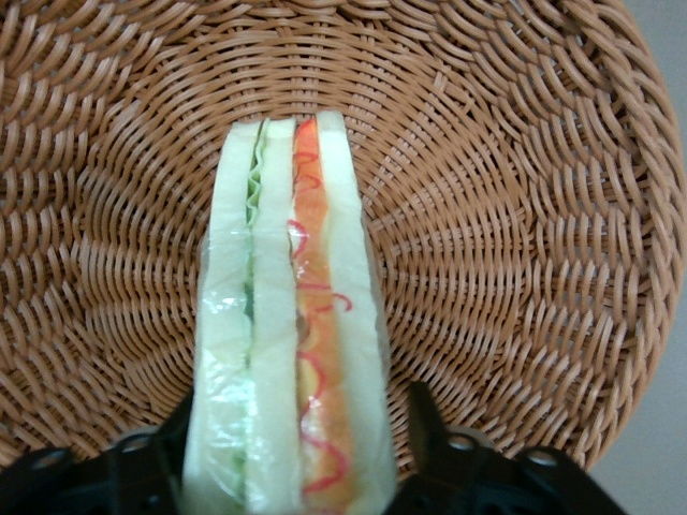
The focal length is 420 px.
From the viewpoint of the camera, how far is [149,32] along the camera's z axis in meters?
0.162

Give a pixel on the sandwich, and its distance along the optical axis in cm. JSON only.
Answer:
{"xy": [288, 323], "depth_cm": 11.1}

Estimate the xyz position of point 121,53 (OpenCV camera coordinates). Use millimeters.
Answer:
(-89, -83, 164)

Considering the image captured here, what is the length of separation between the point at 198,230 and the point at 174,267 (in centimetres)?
2.2

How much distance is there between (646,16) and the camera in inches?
7.09

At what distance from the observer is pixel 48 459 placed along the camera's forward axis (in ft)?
0.340

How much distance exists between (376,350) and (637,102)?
0.410 feet

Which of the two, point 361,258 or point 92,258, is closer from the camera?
point 361,258

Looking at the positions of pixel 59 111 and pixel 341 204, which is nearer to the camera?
pixel 341 204

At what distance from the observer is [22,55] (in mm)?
145

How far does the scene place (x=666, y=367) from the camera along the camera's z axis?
217 mm

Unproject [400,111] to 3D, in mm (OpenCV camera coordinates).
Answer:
(23, -66, 179)

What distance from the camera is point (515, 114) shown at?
0.174 meters

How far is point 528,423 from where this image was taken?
0.614 ft

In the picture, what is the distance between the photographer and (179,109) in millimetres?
177

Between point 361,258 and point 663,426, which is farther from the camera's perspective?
point 663,426

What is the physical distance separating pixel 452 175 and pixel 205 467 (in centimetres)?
14.8

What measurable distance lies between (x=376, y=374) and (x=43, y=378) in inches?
6.22
